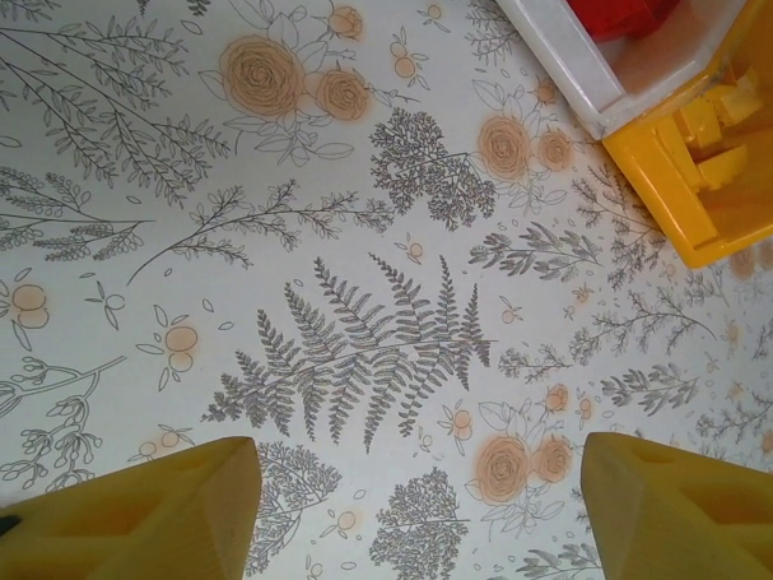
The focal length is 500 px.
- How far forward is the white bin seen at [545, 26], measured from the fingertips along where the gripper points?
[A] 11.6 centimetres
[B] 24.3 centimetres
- B
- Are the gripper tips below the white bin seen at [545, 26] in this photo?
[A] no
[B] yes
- B
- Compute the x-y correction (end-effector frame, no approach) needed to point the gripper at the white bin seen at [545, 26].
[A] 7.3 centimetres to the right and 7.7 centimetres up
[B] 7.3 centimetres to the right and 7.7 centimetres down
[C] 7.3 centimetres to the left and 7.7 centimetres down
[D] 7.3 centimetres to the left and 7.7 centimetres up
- A
